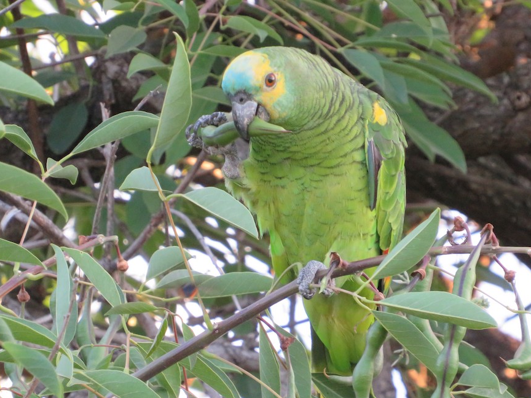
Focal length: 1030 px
Please tell me the depth of the green leaf located at (174, 101) as seen from the camera. (Unit: cm) Use a full sentence. The camera sees the green leaf located at (174, 101) at a depth of 91.4cm.
Please tell me the depth of point (273, 160) as seen from the camera. (Unit: cm) Use a full sentence. The camera sees point (273, 160) at a depth of 145.6cm.
Please tell me the depth of point (322, 101) as seen from the camera. (Unit: cm) Use a full sentence. The camera sees point (322, 101) at a depth of 141.5cm.
Please tell me the depth of point (464, 311) as seen from the camera. (Unit: cm) Use a full sentence. The camera sees point (464, 311) at a depth of 89.0cm.
